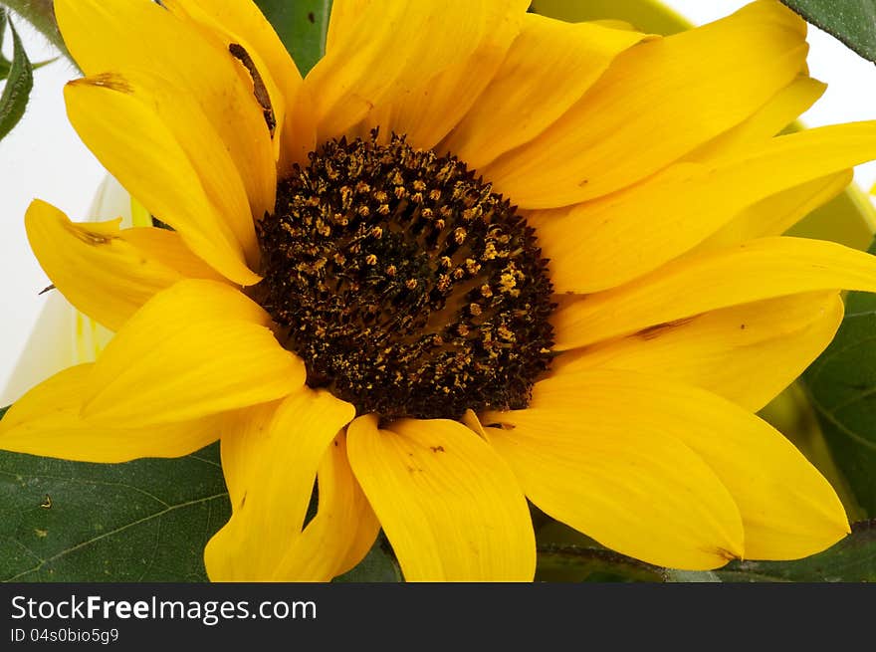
How much is the width of the overlapping petal located at <702, 429>?

0.029 m

Would the dark brown disk floret located at <407, 283> make it through a 0.1 m-wide passage?

Yes

How far are the overlapping petal located at <702, 429> and the dark brown disk floret located at <407, 283> from each other?

0.064 m

